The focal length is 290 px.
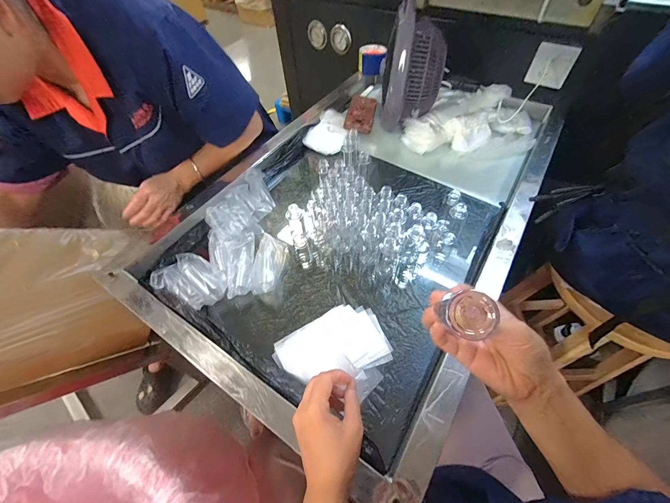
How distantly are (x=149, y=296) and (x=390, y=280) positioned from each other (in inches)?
16.01

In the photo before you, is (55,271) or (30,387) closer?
(55,271)

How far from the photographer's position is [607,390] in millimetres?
908

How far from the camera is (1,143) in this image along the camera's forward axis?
0.563 metres

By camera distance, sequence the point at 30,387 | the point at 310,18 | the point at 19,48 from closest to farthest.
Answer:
the point at 19,48 → the point at 30,387 → the point at 310,18

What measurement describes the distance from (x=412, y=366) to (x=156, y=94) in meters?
0.629

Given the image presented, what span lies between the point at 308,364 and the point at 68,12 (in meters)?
0.641

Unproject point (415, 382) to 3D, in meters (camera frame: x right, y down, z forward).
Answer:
(0.118, 0.194, 0.432)

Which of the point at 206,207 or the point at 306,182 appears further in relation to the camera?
the point at 306,182

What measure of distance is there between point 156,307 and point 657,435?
112.5cm

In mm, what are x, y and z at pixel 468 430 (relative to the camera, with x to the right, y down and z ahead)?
(230, 309, 506)

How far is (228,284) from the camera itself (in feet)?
1.665

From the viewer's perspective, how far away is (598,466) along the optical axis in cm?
27.1

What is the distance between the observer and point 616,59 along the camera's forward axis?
636 mm

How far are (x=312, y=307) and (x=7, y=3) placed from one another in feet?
1.979

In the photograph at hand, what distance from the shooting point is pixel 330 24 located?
3.249 feet

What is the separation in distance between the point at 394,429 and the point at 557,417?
19.9cm

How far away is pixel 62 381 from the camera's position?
0.700m

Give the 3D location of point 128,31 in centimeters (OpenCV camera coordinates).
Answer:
(-32.5, -34.4, 45.9)

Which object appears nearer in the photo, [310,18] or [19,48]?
[19,48]

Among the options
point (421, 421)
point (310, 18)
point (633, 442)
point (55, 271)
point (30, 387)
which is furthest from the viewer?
point (310, 18)

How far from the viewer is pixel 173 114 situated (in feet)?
1.812

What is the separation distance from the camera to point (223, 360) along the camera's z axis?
414 mm
